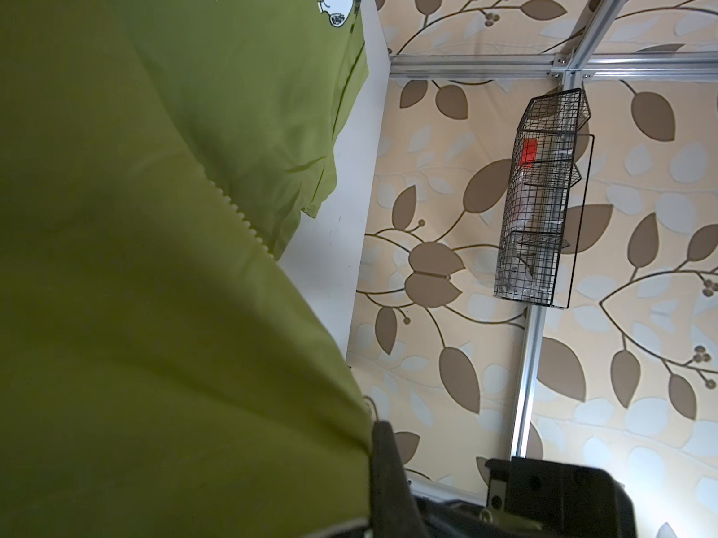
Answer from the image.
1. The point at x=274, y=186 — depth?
The picture puts the point at x=274, y=186 at a depth of 33.3 centimeters.
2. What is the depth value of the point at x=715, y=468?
From the lens, the point at x=715, y=468 is about 56.2 centimeters away.
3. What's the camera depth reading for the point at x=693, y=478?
The point at x=693, y=478 lies at roughly 57.1 centimeters from the camera.
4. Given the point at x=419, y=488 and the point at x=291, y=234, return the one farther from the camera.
Between the point at x=419, y=488 and the point at x=291, y=234, the greater distance from the camera belongs to the point at x=419, y=488.
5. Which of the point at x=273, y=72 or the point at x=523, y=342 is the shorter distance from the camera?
Comparing how far the point at x=273, y=72 and the point at x=523, y=342 are from the camera, the nearer is the point at x=273, y=72.
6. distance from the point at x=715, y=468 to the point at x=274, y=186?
From the point at x=715, y=468 to the point at x=274, y=186 it is 94.1 centimeters.
